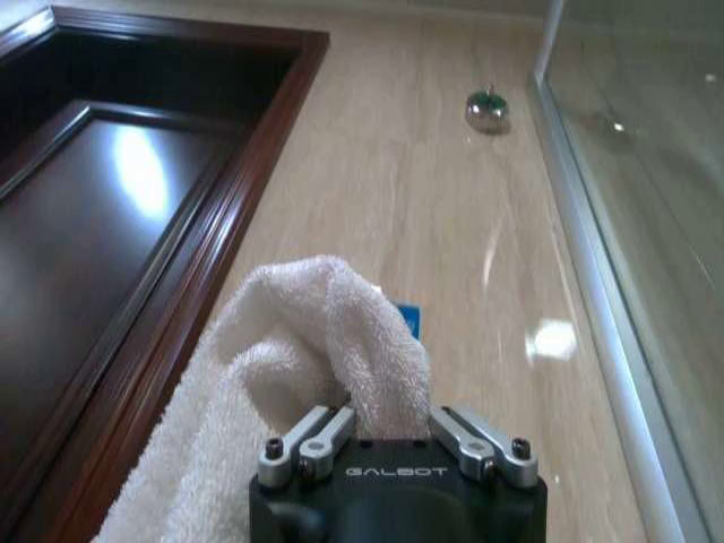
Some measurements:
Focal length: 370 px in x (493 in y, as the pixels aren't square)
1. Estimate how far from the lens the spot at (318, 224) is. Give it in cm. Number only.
60.3
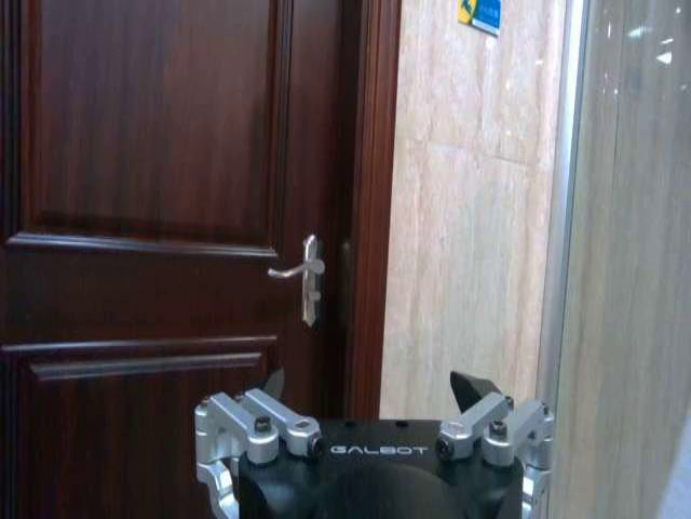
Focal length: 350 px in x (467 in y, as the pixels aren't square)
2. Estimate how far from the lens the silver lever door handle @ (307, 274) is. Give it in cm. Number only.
74.5
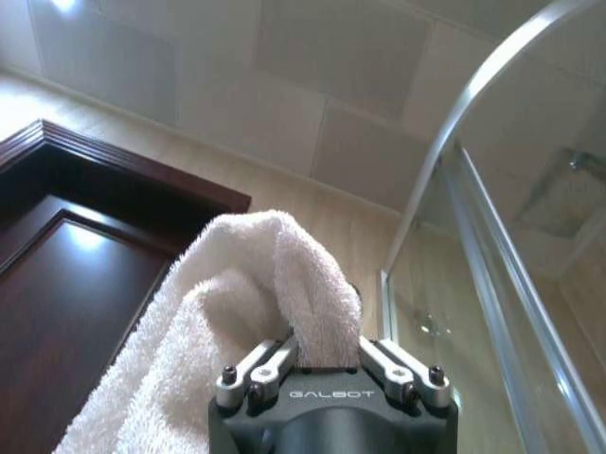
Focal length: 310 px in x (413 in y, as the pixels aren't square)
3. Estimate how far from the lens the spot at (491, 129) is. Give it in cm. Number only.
113.3
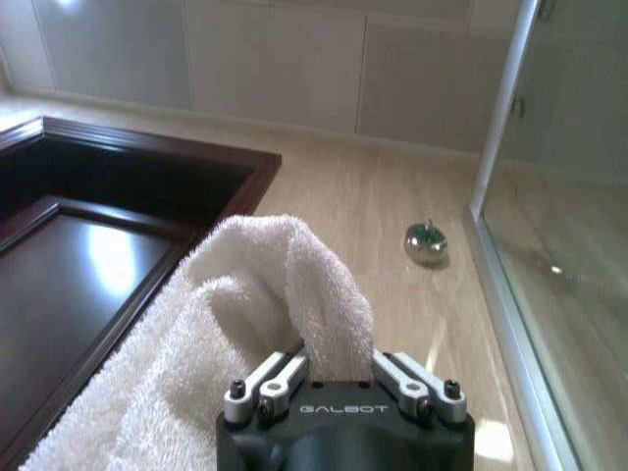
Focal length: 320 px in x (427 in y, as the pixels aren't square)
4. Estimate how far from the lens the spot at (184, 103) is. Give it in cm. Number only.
118.8
